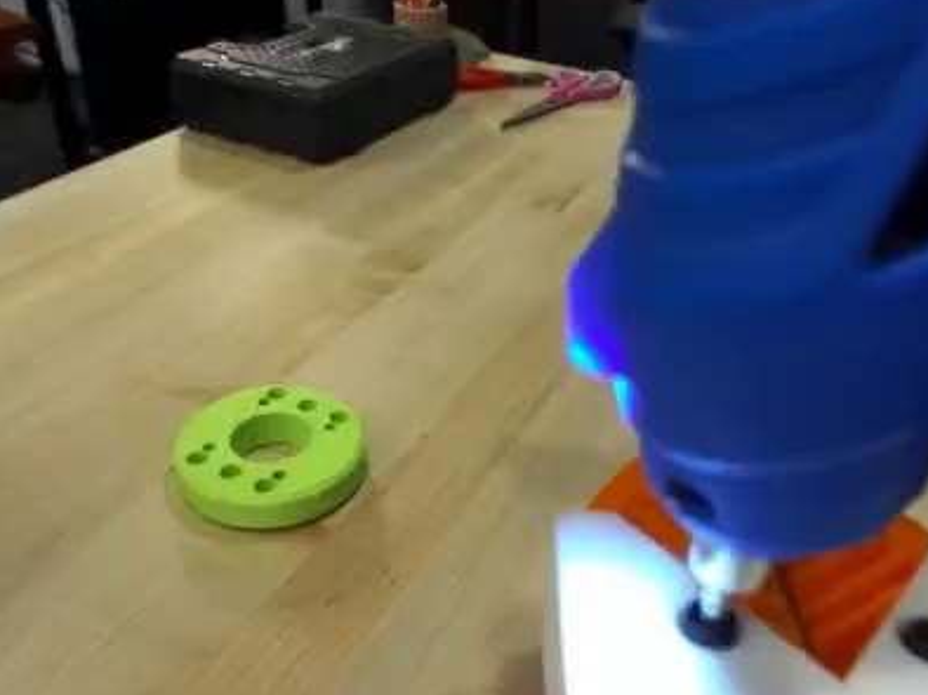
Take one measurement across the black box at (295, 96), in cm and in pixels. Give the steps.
Actual span ≈ 26.8 cm
Edge pixels: (186, 125), (457, 54)
Apparent span = √((457 − 186)² + (125 − 54)²) = 280 px
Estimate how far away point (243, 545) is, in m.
0.379
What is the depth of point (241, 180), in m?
0.687
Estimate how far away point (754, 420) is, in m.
0.111
